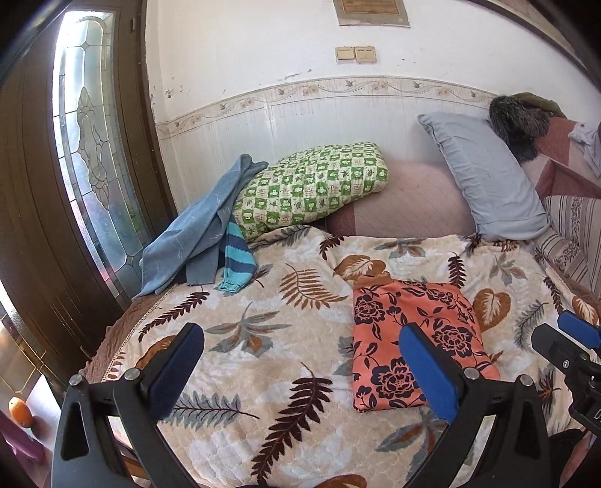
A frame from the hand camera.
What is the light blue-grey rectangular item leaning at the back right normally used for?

It is a pillow, used to support the head while resting or sleeping.

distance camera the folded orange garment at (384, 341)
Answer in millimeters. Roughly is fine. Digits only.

337

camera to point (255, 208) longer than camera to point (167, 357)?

Yes.

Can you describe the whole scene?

A cream blanket printed with brown and grey leaves covers a bed or couch, with a red-orange floral square item lying on it and pillows along the back. A blue cloth is draped at the left, near a dark wooden door with a patterned glass panel, and more fabrics are piled at the right. Black gripper arms with blue pads come in from the bottom and right edges, and the wall behind is white with a decorative border.

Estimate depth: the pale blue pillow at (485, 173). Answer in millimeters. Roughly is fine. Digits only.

542

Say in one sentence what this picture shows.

Robot gripper arms reach in front of a bed or couch covered with a leaf-patterned blanket, with pillows and folded or draped fabrics on it.

